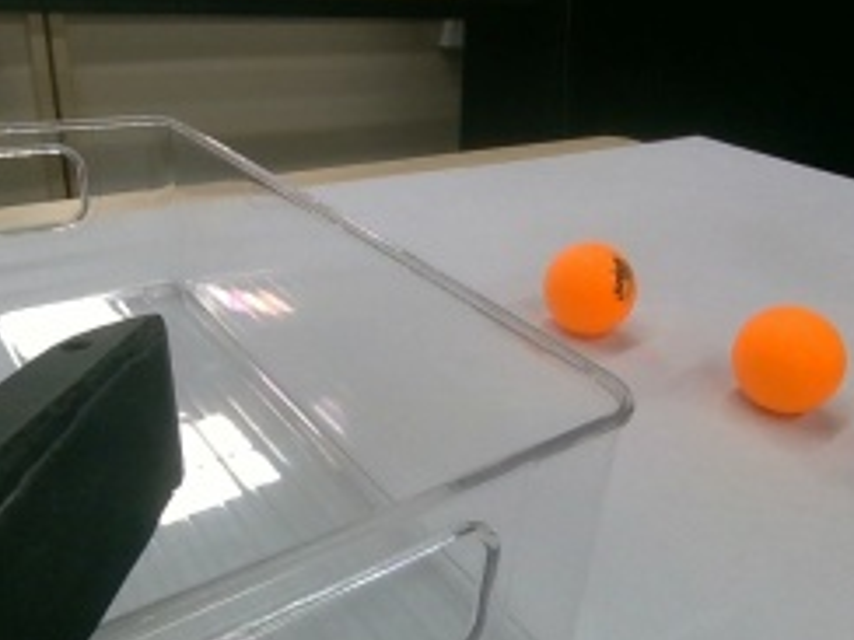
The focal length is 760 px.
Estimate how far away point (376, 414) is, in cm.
21.8
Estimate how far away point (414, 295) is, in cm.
18.7
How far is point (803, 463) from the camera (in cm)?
26.3
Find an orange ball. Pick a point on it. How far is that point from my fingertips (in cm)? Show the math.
Where the fingertips would meet: at (523, 344), depth ≈ 11.4 cm
Orange ball: at (589, 292), depth ≈ 31.5 cm
Ahead = object depth - fingertip depth = 31.5 - 11.4 = 20.1 cm
Right of the fingertips ≈ 4.4 cm
Down from the fingertips ≈ -0.8 cm
Distance = √(ahead² + right² + down²) = √(20.1² + 4.4² + (-0.8)²) = 20.6 cm
